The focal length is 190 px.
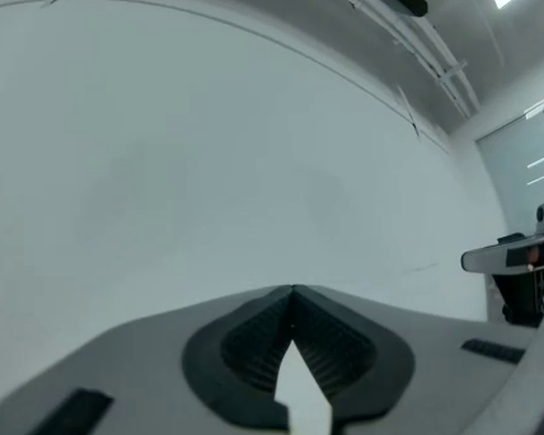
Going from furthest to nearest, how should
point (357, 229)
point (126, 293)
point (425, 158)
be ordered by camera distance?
1. point (425, 158)
2. point (357, 229)
3. point (126, 293)

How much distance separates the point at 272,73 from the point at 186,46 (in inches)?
11.92

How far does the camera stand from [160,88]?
15.17 inches

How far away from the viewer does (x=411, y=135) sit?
0.965 meters

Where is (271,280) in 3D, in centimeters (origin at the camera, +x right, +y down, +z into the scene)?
(-0.2, 13.8, 41.4)

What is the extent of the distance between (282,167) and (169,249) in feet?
1.079

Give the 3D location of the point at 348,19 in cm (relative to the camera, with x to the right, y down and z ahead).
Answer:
(60.4, -160.3, 100.6)

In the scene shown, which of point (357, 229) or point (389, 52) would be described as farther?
point (389, 52)

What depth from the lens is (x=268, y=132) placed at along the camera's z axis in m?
0.496

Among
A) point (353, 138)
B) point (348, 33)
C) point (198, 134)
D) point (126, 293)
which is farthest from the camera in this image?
point (348, 33)

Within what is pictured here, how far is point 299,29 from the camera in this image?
818mm

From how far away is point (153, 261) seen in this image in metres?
0.326

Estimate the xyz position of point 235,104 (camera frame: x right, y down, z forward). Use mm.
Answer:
(-104, -306, 470)

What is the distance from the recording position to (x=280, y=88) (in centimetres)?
55.8

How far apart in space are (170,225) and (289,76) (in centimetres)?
63.8

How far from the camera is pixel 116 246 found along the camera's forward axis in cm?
30.2

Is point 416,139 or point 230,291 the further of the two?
point 416,139

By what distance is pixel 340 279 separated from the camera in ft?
1.604

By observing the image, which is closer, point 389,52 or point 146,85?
point 146,85

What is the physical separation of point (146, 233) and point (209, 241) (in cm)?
11.9

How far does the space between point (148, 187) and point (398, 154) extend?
102.0 centimetres

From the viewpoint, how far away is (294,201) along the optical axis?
48.2 centimetres

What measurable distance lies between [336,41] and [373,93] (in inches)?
22.40
